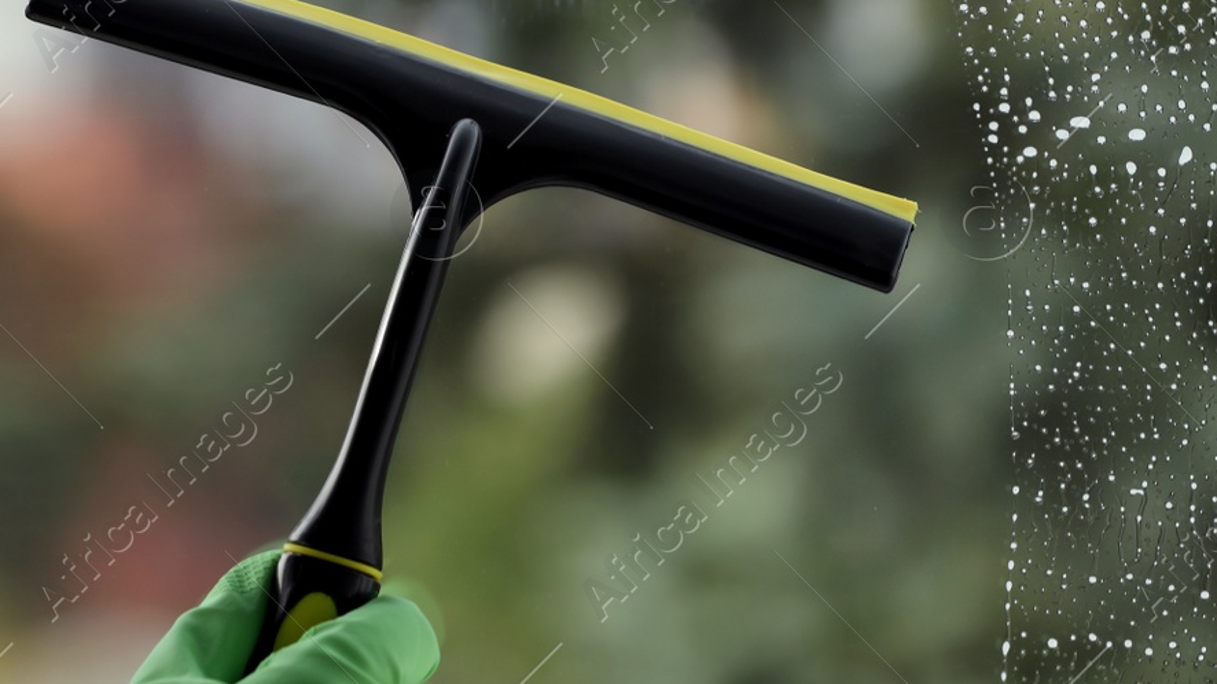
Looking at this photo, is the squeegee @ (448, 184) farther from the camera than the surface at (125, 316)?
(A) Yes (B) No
B
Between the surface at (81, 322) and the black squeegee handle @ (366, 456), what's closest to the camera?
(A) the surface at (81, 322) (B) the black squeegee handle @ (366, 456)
B
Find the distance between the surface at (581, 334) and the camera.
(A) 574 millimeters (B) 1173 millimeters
A
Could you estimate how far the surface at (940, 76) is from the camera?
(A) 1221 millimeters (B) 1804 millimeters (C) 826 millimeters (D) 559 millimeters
D
